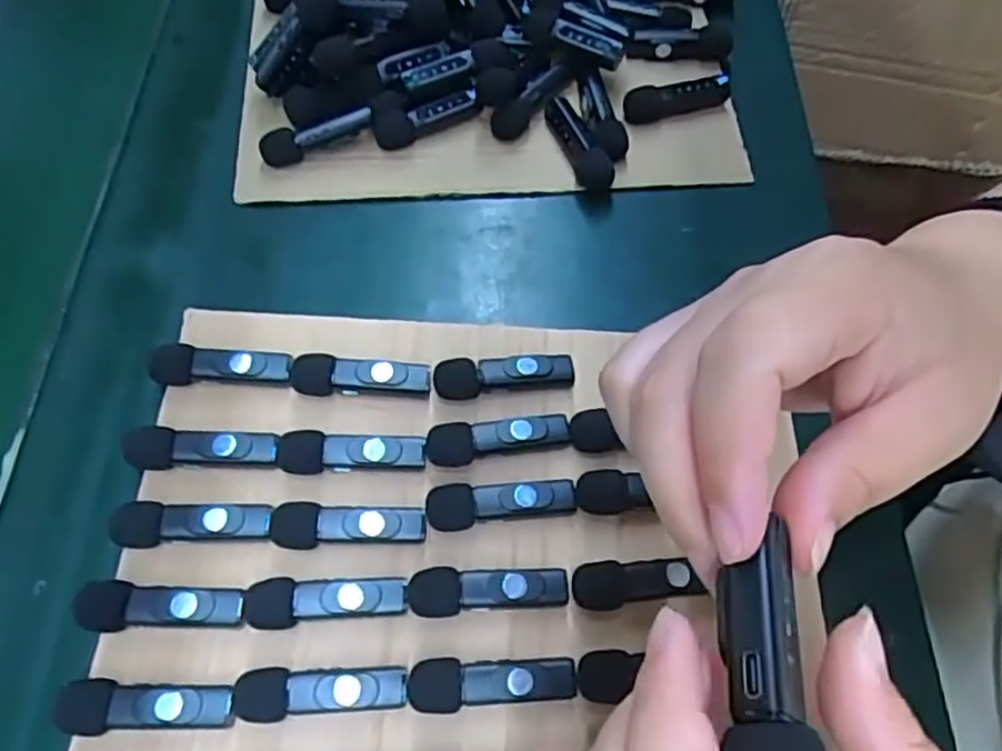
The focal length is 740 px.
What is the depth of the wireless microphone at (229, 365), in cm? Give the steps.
Edge pixels: (149, 364), (291, 364)
Actual span across the line of sight ≈ 6.7 cm
Apparent span = 291 − 149 = 142 px
Depth = focal length × actual span / apparent span = 740 × 6.7 / 142 = 34.9 cm
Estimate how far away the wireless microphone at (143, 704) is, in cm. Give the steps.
Edge pixels: (55, 707), (231, 707)
Actual span across the line of sight ≈ 6.7 cm
Apparent span = 231 − 55 = 176 px
Depth = focal length × actual span / apparent span = 740 × 6.7 / 176 = 28.2 cm
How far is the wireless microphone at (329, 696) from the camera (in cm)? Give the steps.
Edge pixels: (232, 695), (406, 695)
Actual span across the line of sight ≈ 6.8 cm
Apparent span = 406 − 232 = 174 px
Depth = focal length × actual span / apparent span = 740 × 6.8 / 174 = 28.9 cm
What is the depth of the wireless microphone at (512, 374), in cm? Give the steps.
Edge pixels: (432, 380), (574, 373)
Actual span across the line of sight ≈ 6.8 cm
Apparent span = √((574 − 432)² + (380 − 373)²) = 142 px
Depth = focal length × actual span / apparent span = 740 × 6.8 / 142 = 35.4 cm
